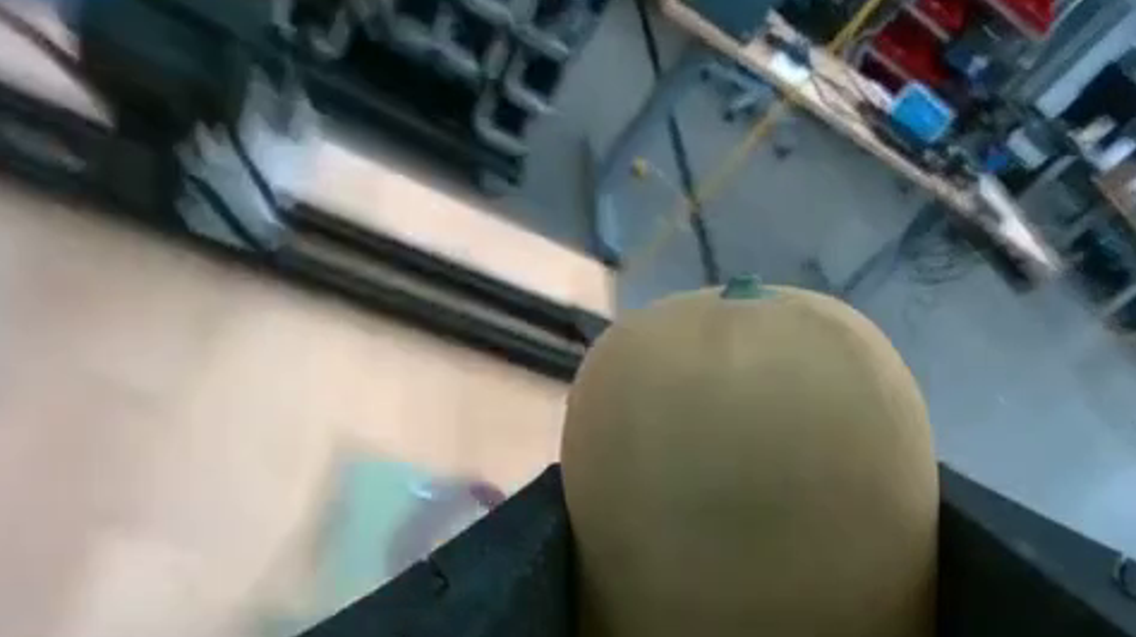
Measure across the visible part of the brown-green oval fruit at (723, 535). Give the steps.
Real size ≈ 4.1 cm
Edges: (576, 535), (935, 535)
Size in the image = 935 - 576 = 359 px
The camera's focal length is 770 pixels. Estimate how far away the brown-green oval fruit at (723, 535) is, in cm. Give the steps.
Distance = focal length × real size / size in the image = 770 × 4.1 / 359 = 8.8 cm
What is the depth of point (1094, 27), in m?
4.405
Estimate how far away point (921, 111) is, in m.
2.203
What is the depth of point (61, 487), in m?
0.367
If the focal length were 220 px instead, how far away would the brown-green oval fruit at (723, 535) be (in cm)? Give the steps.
Distance = focal length × real size / size in the image = 220 × 4.1 / 359 = 2.5 cm
